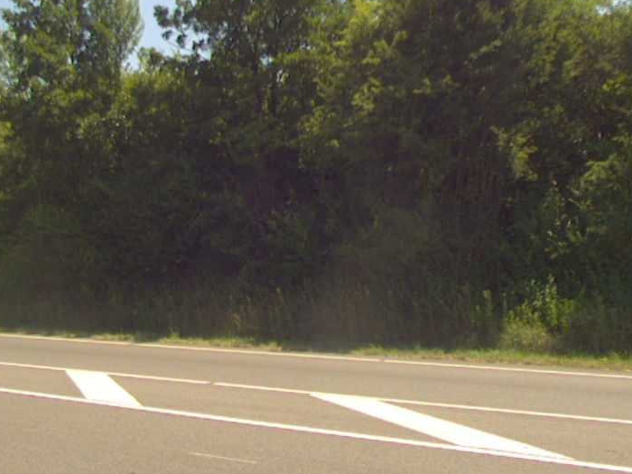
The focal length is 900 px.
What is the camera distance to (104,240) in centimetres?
2381

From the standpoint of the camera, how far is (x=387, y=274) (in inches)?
749

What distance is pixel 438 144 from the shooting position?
18004 millimetres

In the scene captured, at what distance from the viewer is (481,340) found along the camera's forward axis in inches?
636

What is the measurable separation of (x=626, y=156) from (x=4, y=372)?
1198cm

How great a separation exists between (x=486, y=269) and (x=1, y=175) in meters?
16.2

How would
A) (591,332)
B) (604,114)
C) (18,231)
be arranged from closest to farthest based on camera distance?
(591,332)
(604,114)
(18,231)

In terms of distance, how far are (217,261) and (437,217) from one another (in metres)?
6.21

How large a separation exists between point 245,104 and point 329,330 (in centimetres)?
637

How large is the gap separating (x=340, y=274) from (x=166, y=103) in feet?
23.6

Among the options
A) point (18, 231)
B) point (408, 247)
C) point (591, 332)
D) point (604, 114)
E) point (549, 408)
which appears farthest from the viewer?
point (18, 231)

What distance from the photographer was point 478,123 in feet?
62.1

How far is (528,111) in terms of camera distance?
17155 mm

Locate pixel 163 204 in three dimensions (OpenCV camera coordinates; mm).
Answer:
(-3809, -774, 22186)

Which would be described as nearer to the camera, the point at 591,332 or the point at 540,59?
the point at 591,332

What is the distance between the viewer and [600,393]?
1056 centimetres

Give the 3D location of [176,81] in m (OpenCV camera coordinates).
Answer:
(-4.05, -4.34, 25.83)

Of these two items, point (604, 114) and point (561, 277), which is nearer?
point (561, 277)

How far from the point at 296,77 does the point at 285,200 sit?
310 cm

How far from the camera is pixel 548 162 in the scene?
18644 mm

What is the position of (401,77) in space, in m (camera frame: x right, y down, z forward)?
(1.62, -3.00, 17.58)

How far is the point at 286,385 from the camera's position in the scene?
37.0 ft

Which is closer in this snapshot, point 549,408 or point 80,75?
point 549,408
